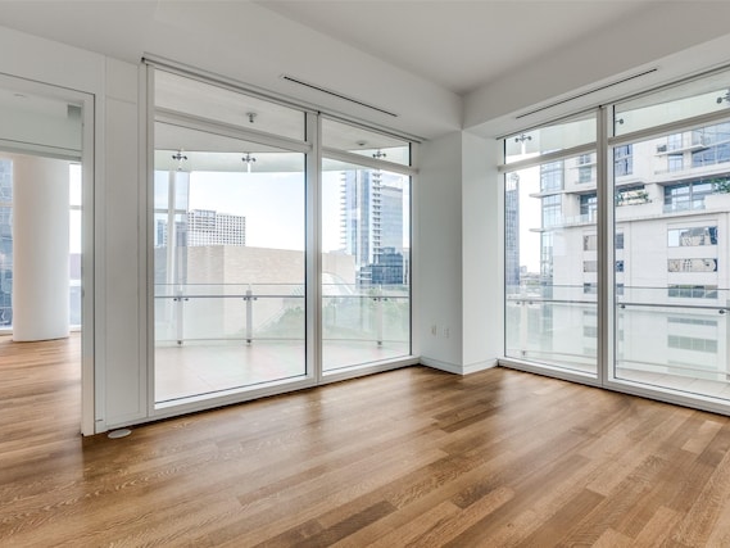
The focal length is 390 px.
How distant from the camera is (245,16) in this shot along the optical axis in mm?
2975

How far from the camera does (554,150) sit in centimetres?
427

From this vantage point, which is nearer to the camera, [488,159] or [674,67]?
[674,67]

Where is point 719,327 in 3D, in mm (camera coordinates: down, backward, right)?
(474, -3300, 3122)

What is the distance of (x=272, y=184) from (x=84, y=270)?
174 cm

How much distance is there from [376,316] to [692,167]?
138 inches

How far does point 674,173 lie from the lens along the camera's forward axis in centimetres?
348

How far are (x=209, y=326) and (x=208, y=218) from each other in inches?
39.5

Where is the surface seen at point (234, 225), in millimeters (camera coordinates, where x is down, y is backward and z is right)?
(-457, -3710, -1217)

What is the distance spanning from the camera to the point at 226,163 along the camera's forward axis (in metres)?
3.65

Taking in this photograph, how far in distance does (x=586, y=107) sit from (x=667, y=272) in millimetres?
1791

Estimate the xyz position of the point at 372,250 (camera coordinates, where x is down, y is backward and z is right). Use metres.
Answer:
(-0.28, -4.73, 0.10)

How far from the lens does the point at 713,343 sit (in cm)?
335

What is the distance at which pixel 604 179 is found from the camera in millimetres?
3817

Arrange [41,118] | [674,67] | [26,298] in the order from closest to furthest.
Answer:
1. [674,67]
2. [41,118]
3. [26,298]

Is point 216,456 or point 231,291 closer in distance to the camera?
point 216,456

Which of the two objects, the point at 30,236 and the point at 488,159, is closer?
the point at 488,159

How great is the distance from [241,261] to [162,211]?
81 centimetres

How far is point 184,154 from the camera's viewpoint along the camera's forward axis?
137 inches

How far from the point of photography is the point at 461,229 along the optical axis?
4465 millimetres

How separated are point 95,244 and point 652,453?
4032 mm

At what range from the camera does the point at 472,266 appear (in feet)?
15.0

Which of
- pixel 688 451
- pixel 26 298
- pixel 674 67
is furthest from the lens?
pixel 26 298
